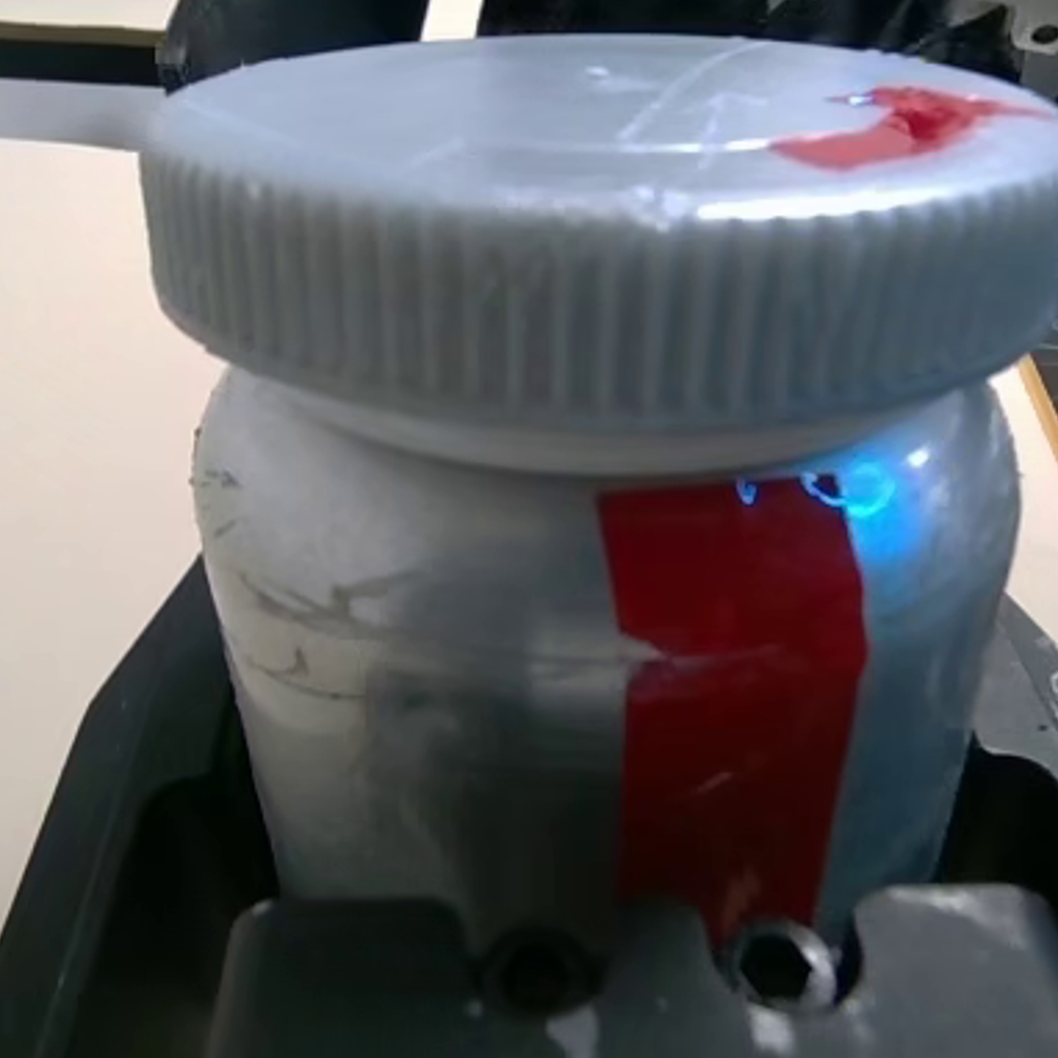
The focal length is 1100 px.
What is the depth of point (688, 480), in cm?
6.3
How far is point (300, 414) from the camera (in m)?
0.07
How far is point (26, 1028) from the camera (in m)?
0.06
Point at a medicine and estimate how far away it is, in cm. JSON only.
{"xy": [607, 483], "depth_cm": 6.3}
